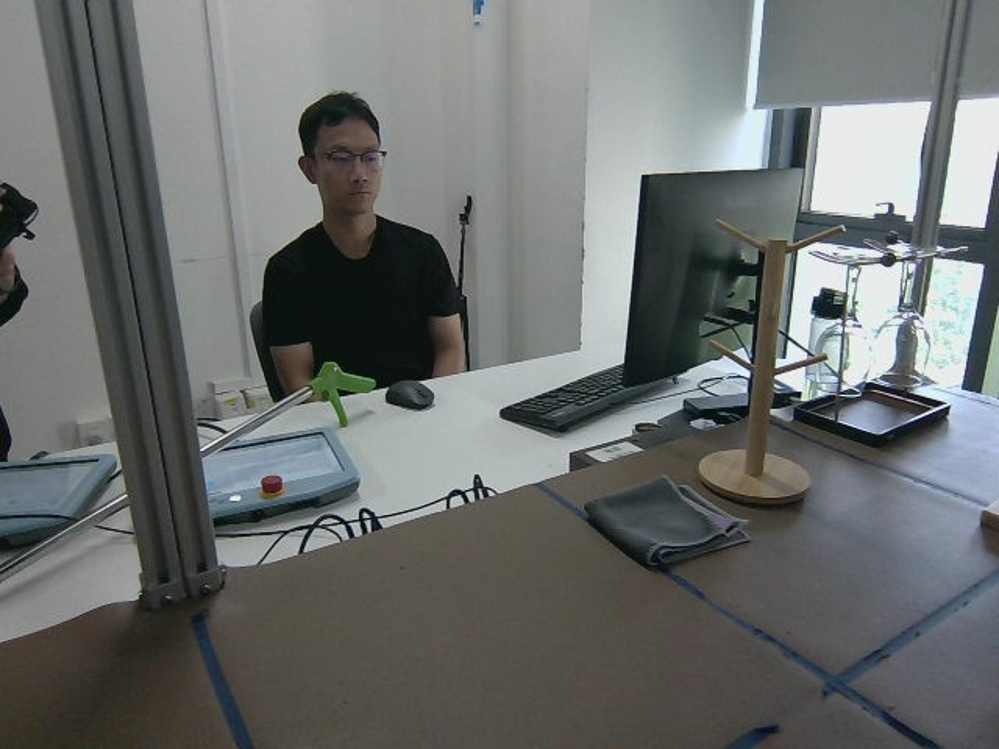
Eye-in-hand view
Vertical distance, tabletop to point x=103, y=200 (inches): 13.8
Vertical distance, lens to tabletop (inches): 16.0
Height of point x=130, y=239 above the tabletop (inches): 12.6
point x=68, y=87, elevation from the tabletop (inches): 16.9
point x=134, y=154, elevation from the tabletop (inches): 15.1
